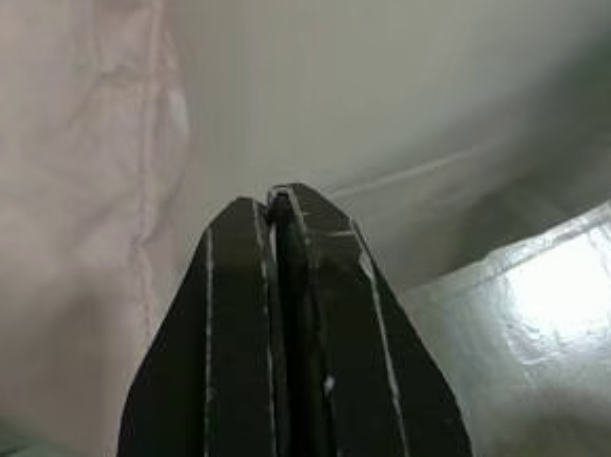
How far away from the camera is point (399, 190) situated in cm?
32.1

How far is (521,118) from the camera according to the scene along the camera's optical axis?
12.51 inches

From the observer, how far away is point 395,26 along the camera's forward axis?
0.976ft

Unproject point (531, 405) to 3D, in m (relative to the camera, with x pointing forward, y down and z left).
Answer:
(0.719, 0.138, -0.175)

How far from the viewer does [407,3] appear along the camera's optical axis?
297mm

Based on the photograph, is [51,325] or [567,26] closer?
[51,325]

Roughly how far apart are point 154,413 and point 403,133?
0.794 ft

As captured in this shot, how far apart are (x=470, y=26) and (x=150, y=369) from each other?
0.806 feet

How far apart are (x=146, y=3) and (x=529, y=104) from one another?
0.151 m

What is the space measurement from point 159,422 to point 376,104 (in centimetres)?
23.9

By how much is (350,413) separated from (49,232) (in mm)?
150

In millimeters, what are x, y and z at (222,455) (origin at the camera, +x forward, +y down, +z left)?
(71, 18, 7)

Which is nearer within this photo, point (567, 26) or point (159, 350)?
point (159, 350)

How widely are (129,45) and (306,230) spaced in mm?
150

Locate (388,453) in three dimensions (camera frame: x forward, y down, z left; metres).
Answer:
(0.072, 0.018, -0.006)

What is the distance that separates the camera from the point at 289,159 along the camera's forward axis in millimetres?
303

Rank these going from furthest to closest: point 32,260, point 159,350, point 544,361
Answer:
point 544,361 > point 32,260 > point 159,350

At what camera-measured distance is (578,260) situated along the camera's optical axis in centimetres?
74.4

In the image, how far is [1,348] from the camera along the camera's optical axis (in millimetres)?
208

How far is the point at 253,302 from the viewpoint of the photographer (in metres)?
0.084

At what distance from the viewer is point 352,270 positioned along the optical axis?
0.287 ft

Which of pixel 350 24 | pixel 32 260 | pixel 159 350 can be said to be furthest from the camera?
pixel 350 24
